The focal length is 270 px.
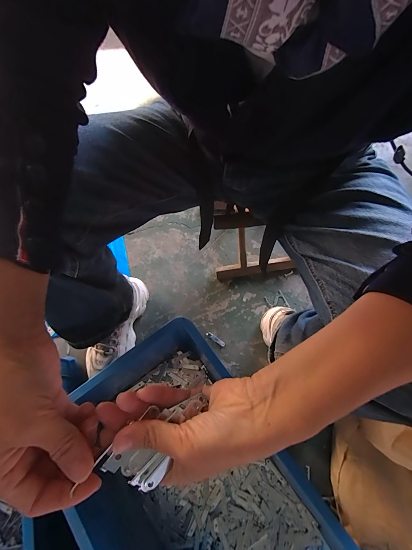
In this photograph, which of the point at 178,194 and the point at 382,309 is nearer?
the point at 382,309

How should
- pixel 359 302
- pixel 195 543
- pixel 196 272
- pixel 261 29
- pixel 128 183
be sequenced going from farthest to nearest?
pixel 196 272 → pixel 195 543 → pixel 128 183 → pixel 359 302 → pixel 261 29

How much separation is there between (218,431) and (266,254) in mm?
335

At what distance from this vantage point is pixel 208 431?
175mm

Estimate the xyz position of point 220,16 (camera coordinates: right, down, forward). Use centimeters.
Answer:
(0.7, -11.7, 12.3)

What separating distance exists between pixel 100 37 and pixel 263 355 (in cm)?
63.0

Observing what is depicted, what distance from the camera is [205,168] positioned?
0.41 meters

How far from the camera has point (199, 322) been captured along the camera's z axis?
0.69 m

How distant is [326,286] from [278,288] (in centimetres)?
40.8

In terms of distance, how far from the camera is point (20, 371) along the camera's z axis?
160mm

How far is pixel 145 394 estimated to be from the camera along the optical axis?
195 millimetres

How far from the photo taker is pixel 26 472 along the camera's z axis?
0.17m

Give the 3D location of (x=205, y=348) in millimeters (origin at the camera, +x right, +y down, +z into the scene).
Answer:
(-2, 126, 465)

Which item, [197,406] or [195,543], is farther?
[195,543]

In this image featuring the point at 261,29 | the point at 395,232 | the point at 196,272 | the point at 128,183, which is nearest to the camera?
the point at 261,29

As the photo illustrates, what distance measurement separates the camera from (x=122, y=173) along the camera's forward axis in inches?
13.31

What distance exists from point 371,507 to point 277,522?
177 mm

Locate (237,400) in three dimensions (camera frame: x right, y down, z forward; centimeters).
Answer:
(2.2, 8.8, 19.0)

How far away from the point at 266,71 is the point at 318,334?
202 mm

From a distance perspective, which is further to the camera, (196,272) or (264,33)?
(196,272)

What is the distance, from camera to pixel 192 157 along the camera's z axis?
39.5 cm

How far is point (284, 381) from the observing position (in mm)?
189

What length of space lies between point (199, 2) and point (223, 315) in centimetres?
62.1
